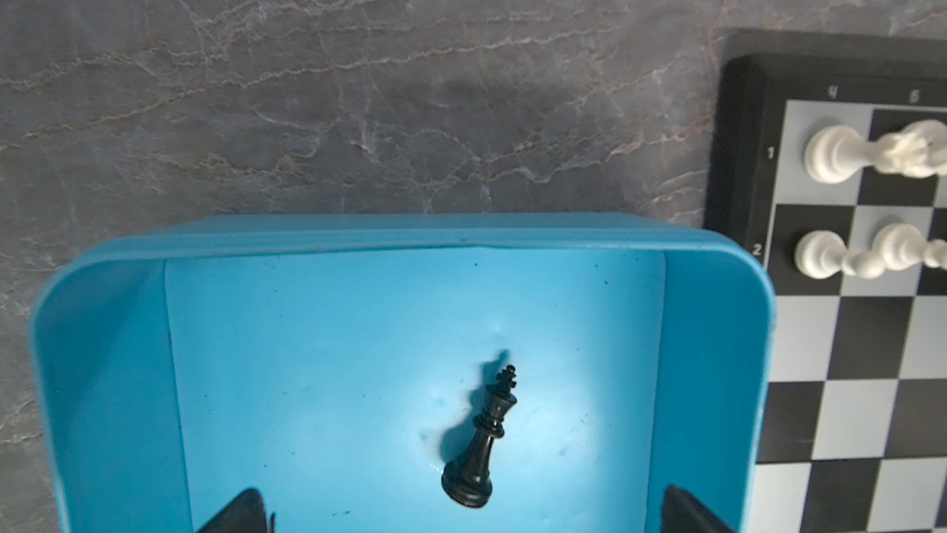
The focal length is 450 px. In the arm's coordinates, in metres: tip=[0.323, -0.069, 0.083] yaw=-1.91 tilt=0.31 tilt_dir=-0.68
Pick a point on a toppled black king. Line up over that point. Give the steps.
Toppled black king: pixel (485, 442)
Going straight down, the gripper lands at: (440, 362)
Gap right in the picture: about 0.016 m
Gap up in the picture: about -0.026 m
Picture right, in the arm's axes = (cos(yaw), sin(yaw)) = (cos(-1.91), sin(-1.91)) = (-0.333, -0.943)
Picture up, in the arm's axes = (-sin(yaw), cos(yaw)) = (0.943, -0.333)
Move = gap right * picture right + gap up * picture up = 0.016 * (-0.333, -0.943) + (-0.026) * (0.943, -0.333) = (-0.030, -0.006) m
New position = tip + move = (0.323, -0.069) + (-0.030, -0.006) = (0.293, -0.075) m
Length of the move = sqrt((-0.030)^2 + (-0.006)^2) = 0.031 m
Lined up already (within 0.02 m)? 0.031 >= 0.02, so no
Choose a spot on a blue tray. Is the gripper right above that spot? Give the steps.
Blue tray: pixel (109, 401)
Going straight down, the gripper lands at: (440, 362)
Gap right in the picture: about -0.094 m
Gap up in the picture: about 0.007 m, ignoring height (the point only appears below the landing spot because of the viewpoint)
Picture right, in the arm's axes = (cos(yaw), sin(yaw)) = (cos(-1.91), sin(-1.91)) = (-0.333, -0.943)
Picture up, in the arm's axes = (-sin(yaw), cos(yaw)) = (0.943, -0.333)
Move = gap right * picture right + gap up * picture up = -0.094 * (-0.333, -0.943) + 0.007 * (0.943, -0.333) = (0.038, 0.086) m
New position = tip + move = (0.323, -0.069) + (0.038, 0.086) = (0.361, 0.017) m
Length of the move = sqrt(0.038^2 + 0.086^2) = 0.094 m
Lined up (within 0.02 m)? 0.094 >= 0.02, so no
